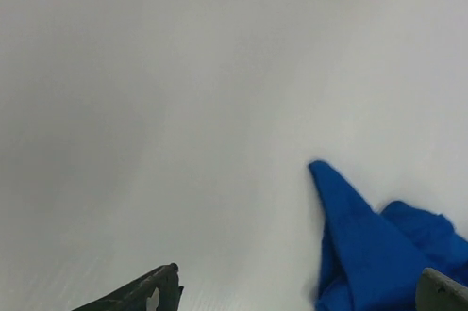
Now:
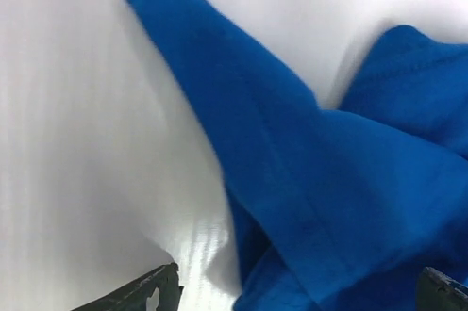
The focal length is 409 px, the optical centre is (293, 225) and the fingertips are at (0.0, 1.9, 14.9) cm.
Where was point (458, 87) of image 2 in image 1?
[422, 222]
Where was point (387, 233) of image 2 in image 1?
[393, 277]
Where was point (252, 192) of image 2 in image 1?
[341, 239]
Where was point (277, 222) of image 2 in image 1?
[348, 259]
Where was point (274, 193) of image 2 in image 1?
[350, 243]
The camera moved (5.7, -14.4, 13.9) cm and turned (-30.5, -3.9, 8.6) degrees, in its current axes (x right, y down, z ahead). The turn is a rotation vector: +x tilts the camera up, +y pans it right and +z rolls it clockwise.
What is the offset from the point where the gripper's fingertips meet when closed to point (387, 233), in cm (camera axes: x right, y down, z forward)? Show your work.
Same point in image 1: (393, 277)
Lens distortion: small
With the camera's turn undone = (393, 277) rotated by (30.5, 3.9, -8.6) degrees = (424, 28)
Shift in y = 28 - 233 = -205 px
Pixels from centre = 28 - 225 = -197 px
Depth = (focal length × move down - pixels from centre × move ahead) / shift = (409 × (-14.4) - (-197) × 13.9) / (-205) = (-5889.6 - (-2738.3)) / (-205) = -3151.3 / (-205) = 15.4 cm
Right of the camera = (x - centre x) × depth / focal length = (387 - 293) × 15.4 / 409 = 3.5 cm
Down from the camera = (y - centre y) × depth / focal length = (233 - 225) × 15.4 / 409 = 0.3 cm
From the fingertips = (right, down, depth) - fingertips = (3.5, 0.3, 15.4) - (0.0, 1.9, 14.9) = (3.5, -1.6, 0.5) cm
Would the fingertips close on that exact spot? no
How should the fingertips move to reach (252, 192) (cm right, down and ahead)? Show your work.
Same point in image 1: (341, 239)
Lens distortion: small
With the camera's turn undone = (341, 239) rotated by (30.5, 3.9, -8.6) degrees = (363, -9)
Shift in y = -9 - 192 = -201 px
Pixels from centre = -9 - 225 = -234 px
Depth = (focal length × move down - pixels from centre × move ahead) / shift = (409 × (-14.4) - (-234) × 13.9) / (-201) = (-5889.6 - (-3252.6)) / (-201) = -2637 / (-201) = 13.1 cm
Right of the camera = (x - centre x) × depth / focal length = (252 - 293) × 13.1 / 409 = -1.3 cm
Down from the camera = (y - centre y) × depth / focal length = (192 - 225) × 13.1 / 409 = -1.1 cm
From the fingertips = (right, down, depth) - fingertips = (-1.3, -1.1, 13.1) - (0.0, 1.9, 14.9) = (-1.3, -3.0, -1.8) cm
Would the fingertips close on that exact spot? no
